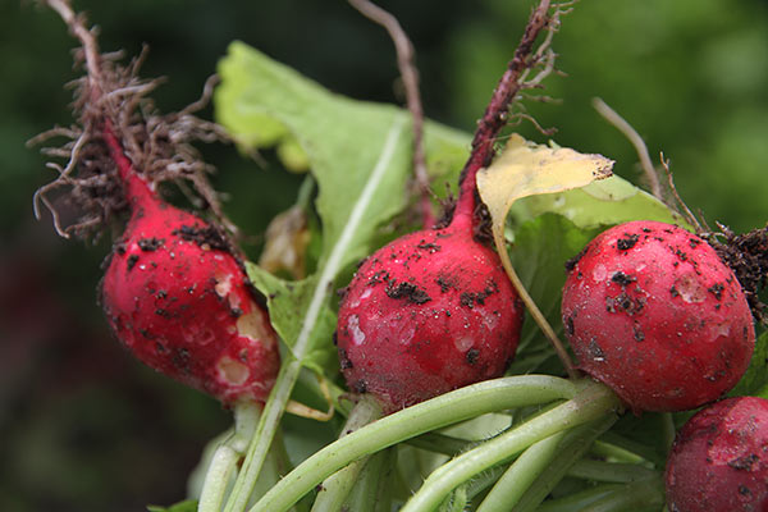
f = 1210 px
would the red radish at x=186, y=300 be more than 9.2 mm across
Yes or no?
yes
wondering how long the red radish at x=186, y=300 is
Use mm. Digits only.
50
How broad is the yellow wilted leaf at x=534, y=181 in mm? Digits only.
20
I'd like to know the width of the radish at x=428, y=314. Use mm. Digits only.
26
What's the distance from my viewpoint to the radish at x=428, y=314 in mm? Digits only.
177
